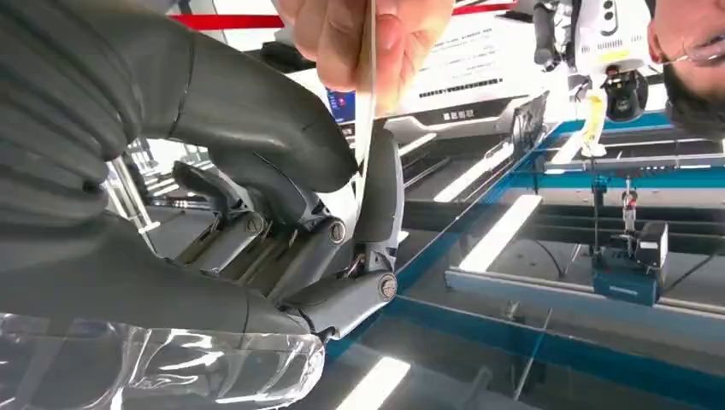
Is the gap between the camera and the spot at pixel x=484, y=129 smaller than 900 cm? yes
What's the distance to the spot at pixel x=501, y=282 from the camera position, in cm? 235.9
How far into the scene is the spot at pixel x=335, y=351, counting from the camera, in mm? 2272
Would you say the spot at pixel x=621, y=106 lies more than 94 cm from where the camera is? yes
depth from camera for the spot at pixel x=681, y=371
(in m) 1.573
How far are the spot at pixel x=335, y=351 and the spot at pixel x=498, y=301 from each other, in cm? 110.7
